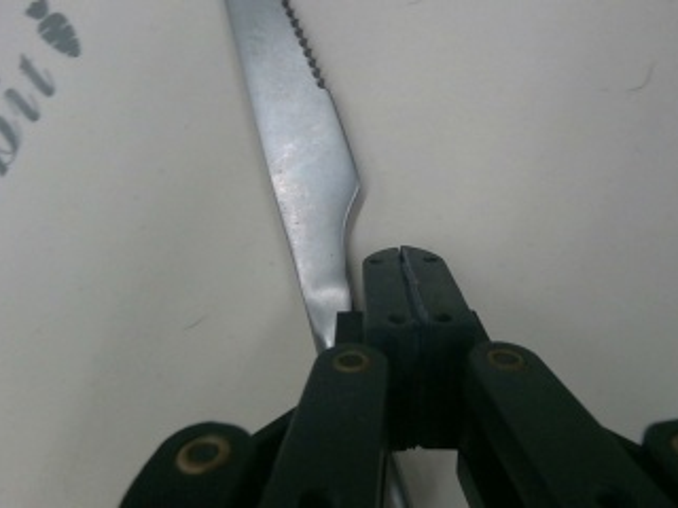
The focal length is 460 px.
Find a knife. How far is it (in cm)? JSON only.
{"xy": [310, 164], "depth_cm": 11.8}
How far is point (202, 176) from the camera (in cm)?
11.8
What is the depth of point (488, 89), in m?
0.120
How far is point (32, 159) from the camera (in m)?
0.120
